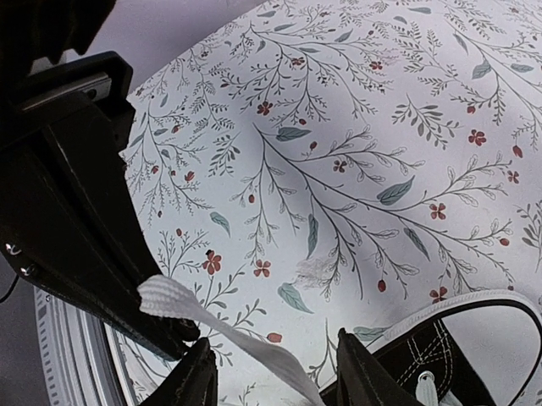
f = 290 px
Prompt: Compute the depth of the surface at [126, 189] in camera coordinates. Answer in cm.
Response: 7.7 cm

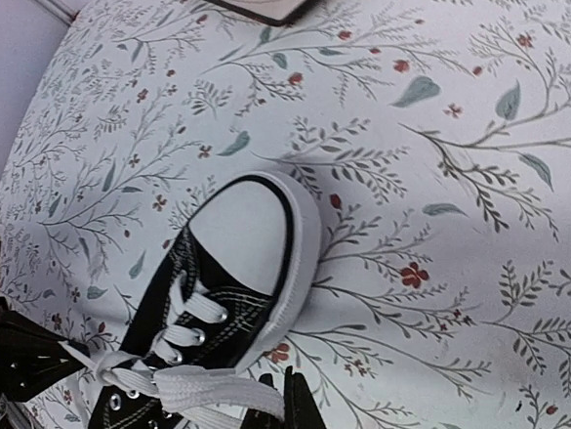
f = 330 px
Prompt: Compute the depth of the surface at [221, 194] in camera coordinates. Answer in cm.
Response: 18.2 cm

